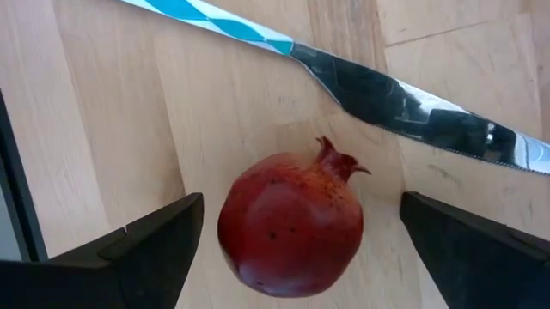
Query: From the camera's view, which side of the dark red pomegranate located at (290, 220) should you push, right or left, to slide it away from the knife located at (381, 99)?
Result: right
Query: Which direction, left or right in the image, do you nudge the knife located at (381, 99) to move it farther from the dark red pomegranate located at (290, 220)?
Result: right
